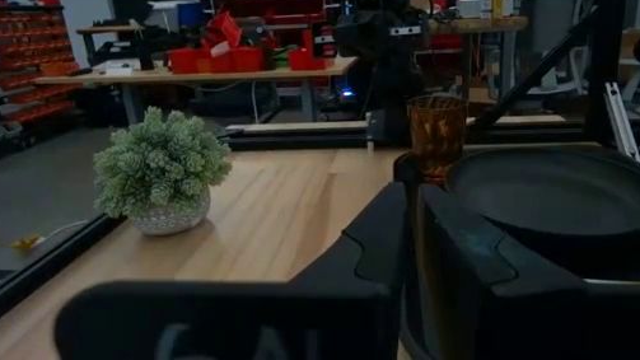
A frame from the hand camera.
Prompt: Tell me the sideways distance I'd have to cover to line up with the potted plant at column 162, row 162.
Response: Left: 0.247 m

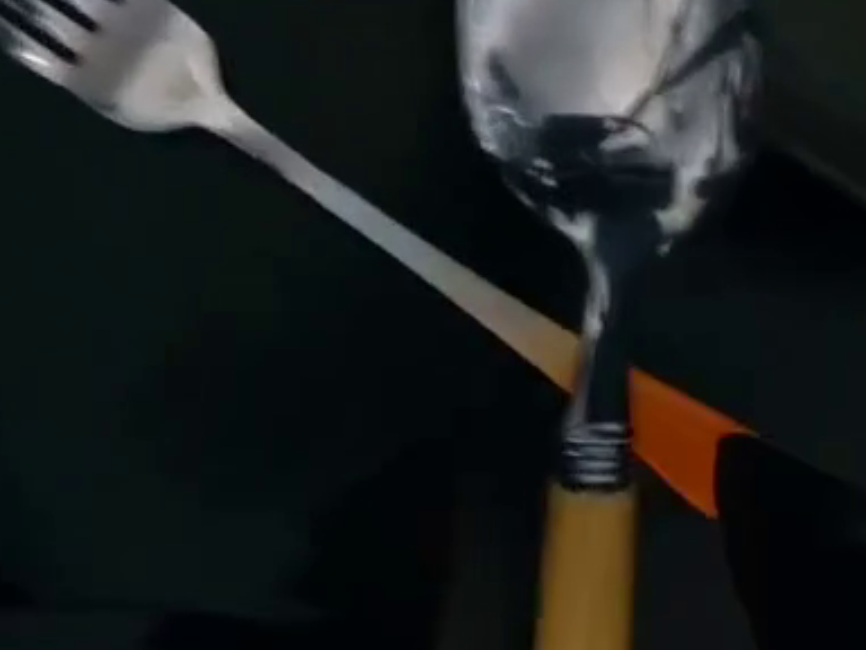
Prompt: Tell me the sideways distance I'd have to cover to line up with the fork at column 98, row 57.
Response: Left: 0.084 m

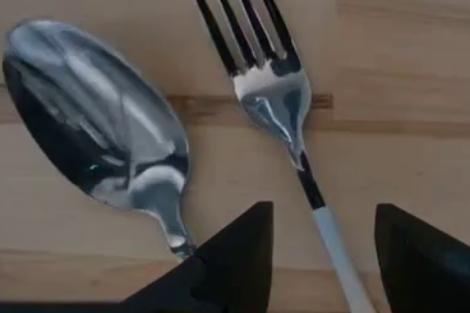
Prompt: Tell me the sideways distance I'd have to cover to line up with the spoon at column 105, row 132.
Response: Left: 0.060 m

